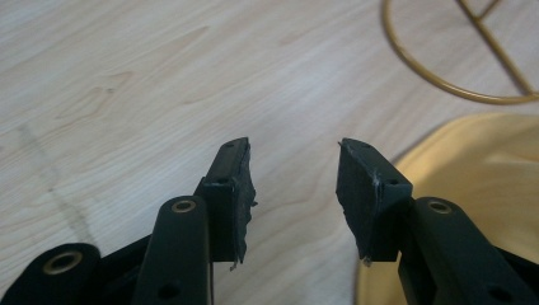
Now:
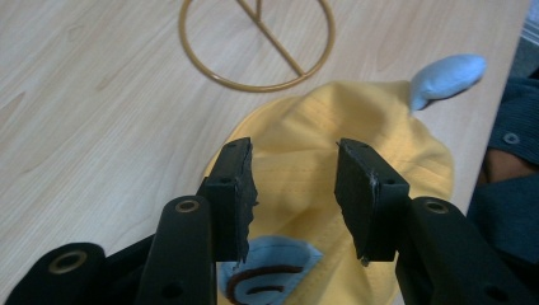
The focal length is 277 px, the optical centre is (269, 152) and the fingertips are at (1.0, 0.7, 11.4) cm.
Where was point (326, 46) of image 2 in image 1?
out of view
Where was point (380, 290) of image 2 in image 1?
out of view
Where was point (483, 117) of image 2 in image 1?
out of view
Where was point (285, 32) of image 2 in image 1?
[509, 41]
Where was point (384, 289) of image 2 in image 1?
out of view
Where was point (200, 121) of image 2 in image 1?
[389, 110]
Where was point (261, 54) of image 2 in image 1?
[475, 57]
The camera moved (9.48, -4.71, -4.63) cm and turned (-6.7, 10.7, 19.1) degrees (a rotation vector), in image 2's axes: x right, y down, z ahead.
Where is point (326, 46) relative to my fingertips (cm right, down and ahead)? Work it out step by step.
Same point in image 1: out of view, so can't triangulate
Depth by eye: about 28.9 cm
Right of the camera = (x - centre x) * depth / focal length = (326 - 269) * 28.9 / 277 = 5.9 cm
Down from the camera = (y - centre y) * depth / focal length = (46 - 152) * 28.9 / 277 = -11.1 cm
From the fingertips = (right, down, depth) - fingertips = (5.9, -11.1, 28.9) - (1.0, 0.7, 11.4) = (4.9, -11.8, 17.5) cm
Is that point where the fingertips would close? no
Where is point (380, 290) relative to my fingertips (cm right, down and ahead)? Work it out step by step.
Same point in image 1: out of view, so can't triangulate
Depth by eye: about 14.4 cm
Right of the camera = (x - centre x) * depth / focal length = (380 - 269) * 14.4 / 277 = 5.8 cm
Down from the camera = (y - centre y) * depth / focal length = (290 - 152) * 14.4 / 277 = 7.2 cm
From the fingertips = (right, down, depth) - fingertips = (5.8, 7.2, 14.4) - (1.0, 0.7, 11.4) = (4.8, 6.5, 3.0) cm
Is that point where the fingertips would close? no
